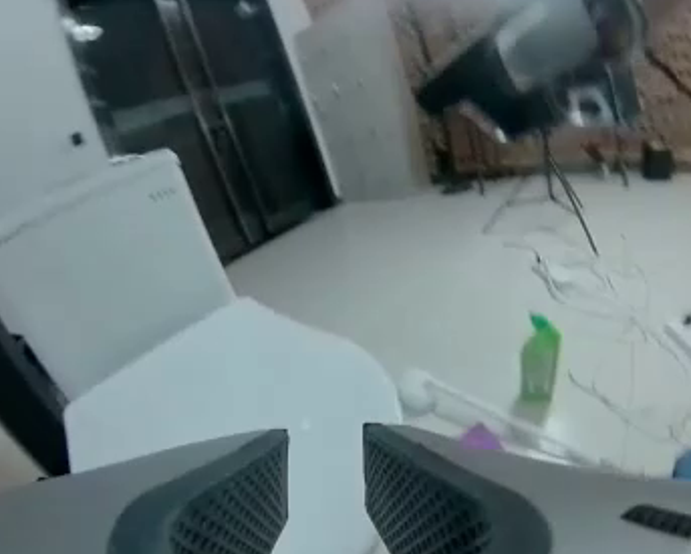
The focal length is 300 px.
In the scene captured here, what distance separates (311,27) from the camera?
240.6 centimetres

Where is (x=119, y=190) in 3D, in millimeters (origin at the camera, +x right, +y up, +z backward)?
(-347, 137, -392)

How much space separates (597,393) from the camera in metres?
0.572

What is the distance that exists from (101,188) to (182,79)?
252.6 centimetres

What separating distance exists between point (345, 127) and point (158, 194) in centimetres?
273.3

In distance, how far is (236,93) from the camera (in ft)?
8.197

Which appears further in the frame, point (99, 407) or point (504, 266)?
point (504, 266)

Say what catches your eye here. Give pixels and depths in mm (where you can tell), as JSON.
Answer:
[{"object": "lid", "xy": [252, 379]}, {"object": "tank", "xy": [111, 266], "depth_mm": 396}]

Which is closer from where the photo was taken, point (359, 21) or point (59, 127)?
point (59, 127)

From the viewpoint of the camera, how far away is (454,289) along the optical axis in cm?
117.3

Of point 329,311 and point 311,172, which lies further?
point 311,172

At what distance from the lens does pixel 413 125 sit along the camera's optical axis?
8.685 feet

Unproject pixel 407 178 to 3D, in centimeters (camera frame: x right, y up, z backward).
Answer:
(57.0, 89.5, -267.5)

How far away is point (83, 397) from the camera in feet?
1.096

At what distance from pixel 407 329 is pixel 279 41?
9.967 feet

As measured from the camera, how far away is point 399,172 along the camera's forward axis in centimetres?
269.7

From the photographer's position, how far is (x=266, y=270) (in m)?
2.075

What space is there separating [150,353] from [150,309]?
0.259 ft
